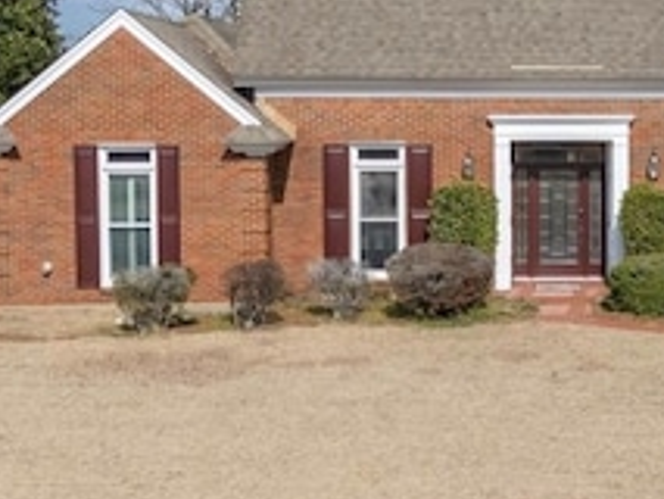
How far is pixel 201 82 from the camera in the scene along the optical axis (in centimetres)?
1911

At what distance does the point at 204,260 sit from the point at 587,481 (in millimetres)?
9824

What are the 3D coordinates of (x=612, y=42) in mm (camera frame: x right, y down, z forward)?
(4608, -3409, 20042)

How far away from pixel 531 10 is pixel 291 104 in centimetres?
441

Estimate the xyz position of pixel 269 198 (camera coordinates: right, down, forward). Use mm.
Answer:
(-939, -816, 19831)

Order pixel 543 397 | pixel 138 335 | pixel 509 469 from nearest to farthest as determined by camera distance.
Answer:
pixel 509 469 < pixel 543 397 < pixel 138 335

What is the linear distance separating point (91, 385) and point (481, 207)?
692 cm

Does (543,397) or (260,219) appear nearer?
(543,397)

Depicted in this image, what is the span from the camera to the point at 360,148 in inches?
792

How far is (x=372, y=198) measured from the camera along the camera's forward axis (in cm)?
2020

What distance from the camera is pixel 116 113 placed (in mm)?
19434

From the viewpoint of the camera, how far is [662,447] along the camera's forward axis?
11.8 m

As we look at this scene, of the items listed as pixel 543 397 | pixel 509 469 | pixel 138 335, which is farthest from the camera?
pixel 138 335

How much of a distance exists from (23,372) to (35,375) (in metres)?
0.25

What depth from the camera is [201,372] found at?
50.9ft

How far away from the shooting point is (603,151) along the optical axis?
790 inches

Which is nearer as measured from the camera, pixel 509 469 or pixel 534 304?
pixel 509 469

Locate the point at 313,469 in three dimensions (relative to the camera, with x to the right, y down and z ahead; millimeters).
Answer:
(-141, 1975, 11617)

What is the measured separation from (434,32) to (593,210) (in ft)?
13.0

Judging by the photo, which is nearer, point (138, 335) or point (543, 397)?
point (543, 397)

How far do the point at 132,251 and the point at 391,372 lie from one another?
6192 mm

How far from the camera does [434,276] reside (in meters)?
17.5

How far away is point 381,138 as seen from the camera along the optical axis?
20.1 metres
